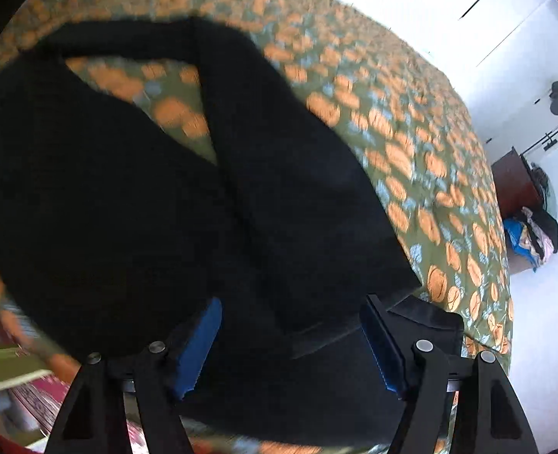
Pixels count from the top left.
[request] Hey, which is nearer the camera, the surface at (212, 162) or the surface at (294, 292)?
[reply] the surface at (294, 292)
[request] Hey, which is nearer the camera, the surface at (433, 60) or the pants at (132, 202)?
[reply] the pants at (132, 202)
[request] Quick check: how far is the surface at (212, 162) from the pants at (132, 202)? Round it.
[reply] about 7cm
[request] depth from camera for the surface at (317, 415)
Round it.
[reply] about 11cm
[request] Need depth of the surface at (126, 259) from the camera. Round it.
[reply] about 11cm
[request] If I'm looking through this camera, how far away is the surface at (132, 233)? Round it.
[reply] about 12cm
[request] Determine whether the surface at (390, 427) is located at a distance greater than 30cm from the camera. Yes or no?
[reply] no
